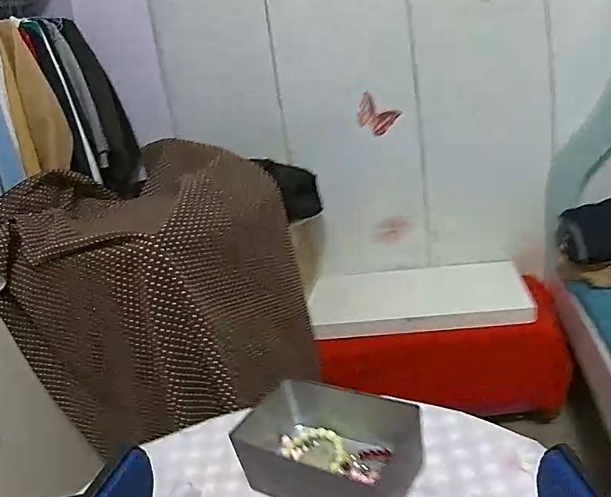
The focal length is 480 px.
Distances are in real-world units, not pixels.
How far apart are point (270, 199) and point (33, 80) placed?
26.88 inches

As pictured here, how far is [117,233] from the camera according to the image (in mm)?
784

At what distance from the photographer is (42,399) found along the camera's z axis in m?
0.94

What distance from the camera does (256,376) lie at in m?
0.93

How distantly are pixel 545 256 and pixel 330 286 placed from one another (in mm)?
691

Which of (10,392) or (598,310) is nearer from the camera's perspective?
(10,392)

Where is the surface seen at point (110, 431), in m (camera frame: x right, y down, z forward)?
(-0.457, 0.402, 0.985)

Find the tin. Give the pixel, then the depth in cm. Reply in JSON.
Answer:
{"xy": [330, 481], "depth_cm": 33.0}

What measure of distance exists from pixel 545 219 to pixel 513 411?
59.1 cm

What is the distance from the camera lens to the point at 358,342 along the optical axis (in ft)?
4.06

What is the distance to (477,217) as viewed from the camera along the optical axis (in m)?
1.40

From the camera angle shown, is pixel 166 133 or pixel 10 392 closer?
pixel 10 392

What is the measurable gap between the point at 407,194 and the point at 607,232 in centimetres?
59.3

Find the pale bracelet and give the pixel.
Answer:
(310, 439)

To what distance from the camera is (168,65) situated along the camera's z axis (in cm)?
137.7

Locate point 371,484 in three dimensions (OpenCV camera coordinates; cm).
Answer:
(4.5, 16.5, 30.7)

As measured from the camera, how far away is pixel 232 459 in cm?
44.7

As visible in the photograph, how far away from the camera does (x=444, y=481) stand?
36.8 centimetres
